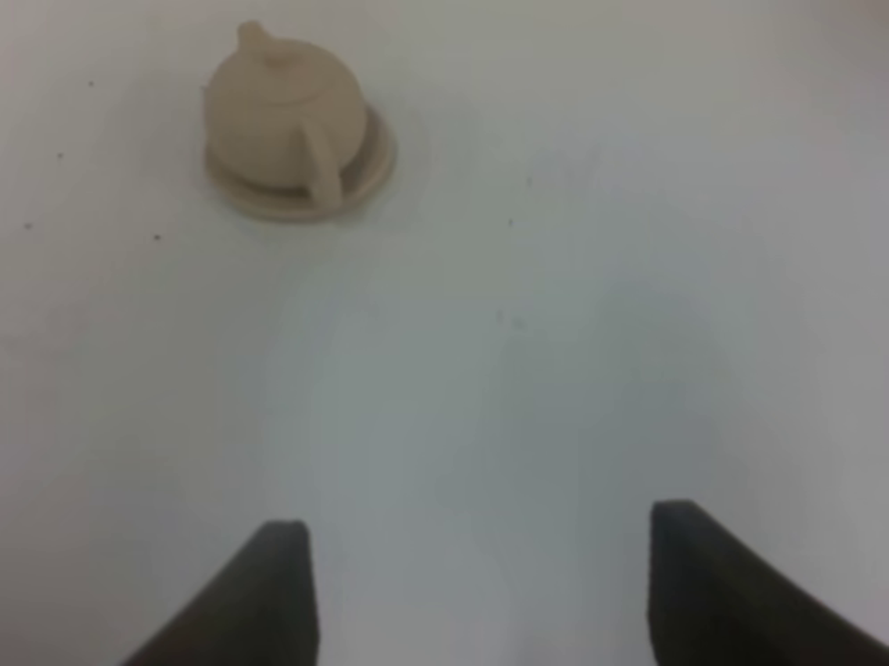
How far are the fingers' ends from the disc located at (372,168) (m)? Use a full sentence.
The straight-line distance between the gripper tips and the disc located at (372,168) is 0.406 meters.
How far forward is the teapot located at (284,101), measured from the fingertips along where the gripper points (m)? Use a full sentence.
In the pointing direction, the distance still to close between the jaws and the teapot located at (284,101) is 0.354 meters.
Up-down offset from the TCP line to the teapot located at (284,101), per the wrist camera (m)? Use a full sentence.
To line the gripper up with the teapot located at (284,101) in its own frame, it must move 0.020 meters up.
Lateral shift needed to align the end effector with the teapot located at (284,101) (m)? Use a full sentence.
The left/right displacement of the teapot located at (284,101) relative to the tool tip is 0.086 meters left.
